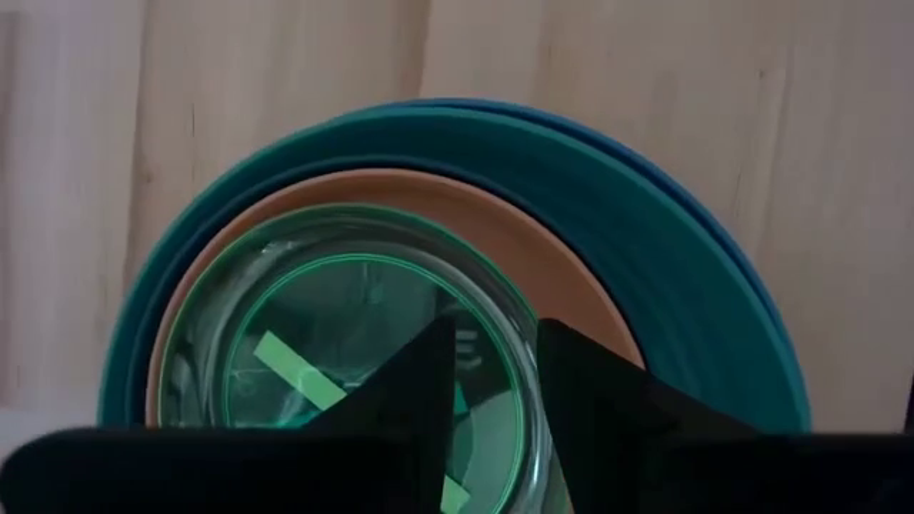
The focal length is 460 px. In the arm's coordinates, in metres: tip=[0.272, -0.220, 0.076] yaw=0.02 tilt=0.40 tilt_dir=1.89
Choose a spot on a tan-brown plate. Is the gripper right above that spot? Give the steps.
Tan-brown plate: at (534, 259)
Spot straight below the gripper: (511, 314)
Gap right in the picture: about 0.009 m
Gap up in the picture: about 0.022 m
Picture right, in the arm's axes = (cos(yaw), sin(yaw)) = (cos(0.02), sin(0.02)) = (1.000, 0.020)
Picture up, in the arm's axes = (-sin(yaw), cos(yaw)) = (-0.020, 1.000)
Move = gap right * picture right + gap up * picture up = 0.009 * (1.000, 0.020) + 0.022 * (-0.020, 1.000) = (0.009, 0.022) m
Target = tip + move = (0.272, -0.220) + (0.009, 0.022) = (0.281, -0.198) m
Distance to move = sqrt(0.009^2 + 0.022^2) = 0.024 m
Lined up (within 0.02 m)? 0.024 >= 0.02, so no
